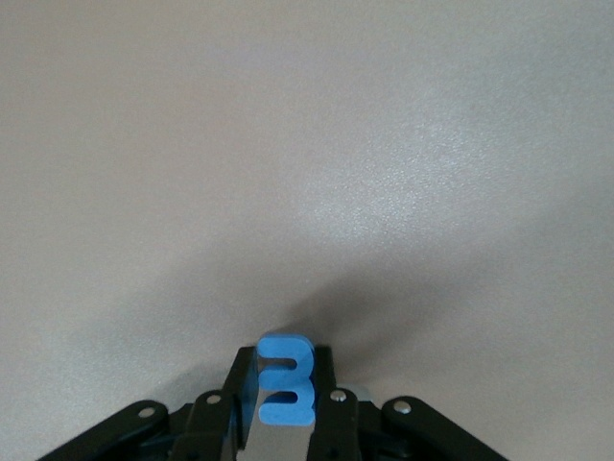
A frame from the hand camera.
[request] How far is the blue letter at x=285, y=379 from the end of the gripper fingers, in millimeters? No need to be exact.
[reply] Approximately 17 mm
